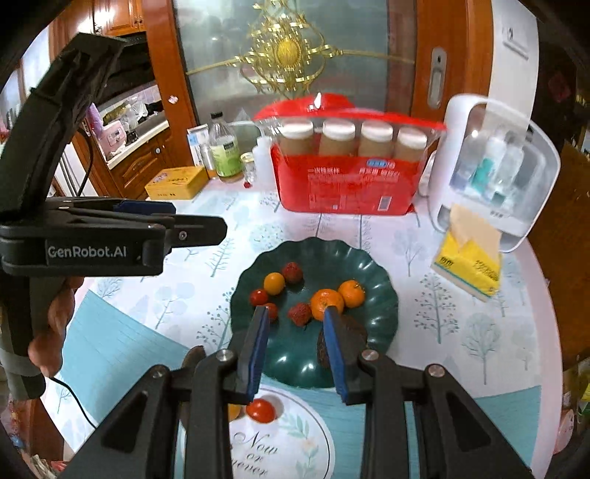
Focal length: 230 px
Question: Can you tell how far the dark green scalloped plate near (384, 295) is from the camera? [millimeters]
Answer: 312mm

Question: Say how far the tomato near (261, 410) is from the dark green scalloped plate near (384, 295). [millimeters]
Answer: 232mm

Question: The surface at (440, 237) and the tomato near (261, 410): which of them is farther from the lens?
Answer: The surface at (440, 237)

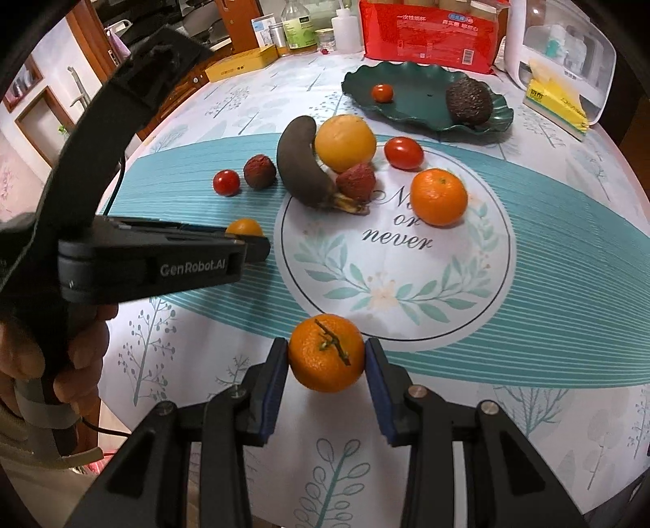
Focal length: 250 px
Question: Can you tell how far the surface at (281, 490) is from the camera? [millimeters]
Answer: 119mm

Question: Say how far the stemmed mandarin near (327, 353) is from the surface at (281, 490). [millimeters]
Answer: 113mm

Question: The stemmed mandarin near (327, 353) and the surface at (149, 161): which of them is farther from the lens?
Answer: The surface at (149, 161)

